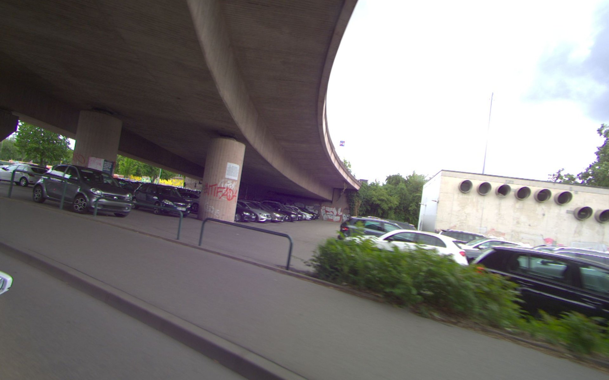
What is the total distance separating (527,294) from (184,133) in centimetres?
1874

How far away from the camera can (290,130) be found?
22189 mm

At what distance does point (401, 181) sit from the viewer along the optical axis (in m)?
53.1

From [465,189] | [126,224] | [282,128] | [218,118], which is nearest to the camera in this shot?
[126,224]

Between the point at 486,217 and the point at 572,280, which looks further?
the point at 486,217

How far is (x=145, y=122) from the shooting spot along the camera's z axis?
18407 millimetres

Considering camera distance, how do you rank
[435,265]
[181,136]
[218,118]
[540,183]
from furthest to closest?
[540,183] → [181,136] → [218,118] → [435,265]

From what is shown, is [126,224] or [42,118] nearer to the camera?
[126,224]

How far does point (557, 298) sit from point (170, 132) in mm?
20526

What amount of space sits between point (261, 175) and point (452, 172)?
720 inches

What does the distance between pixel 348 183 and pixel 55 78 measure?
110 ft

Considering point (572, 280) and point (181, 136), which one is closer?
point (572, 280)

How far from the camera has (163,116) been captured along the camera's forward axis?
16323 millimetres

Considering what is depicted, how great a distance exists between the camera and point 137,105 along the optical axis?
15349mm

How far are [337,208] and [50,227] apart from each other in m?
44.4

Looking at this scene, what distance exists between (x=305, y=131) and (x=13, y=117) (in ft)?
64.6

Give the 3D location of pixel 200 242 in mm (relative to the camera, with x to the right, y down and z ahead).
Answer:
(-3017, 1203, 8965)

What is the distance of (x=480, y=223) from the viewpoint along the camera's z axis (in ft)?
90.8

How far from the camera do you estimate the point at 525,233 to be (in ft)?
88.0

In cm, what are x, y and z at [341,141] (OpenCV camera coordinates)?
(404, -626, 3545)

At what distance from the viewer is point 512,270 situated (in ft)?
19.2

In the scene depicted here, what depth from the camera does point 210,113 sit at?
46.9 ft

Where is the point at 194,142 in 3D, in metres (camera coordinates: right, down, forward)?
(-7.80, -3.75, 21.93)
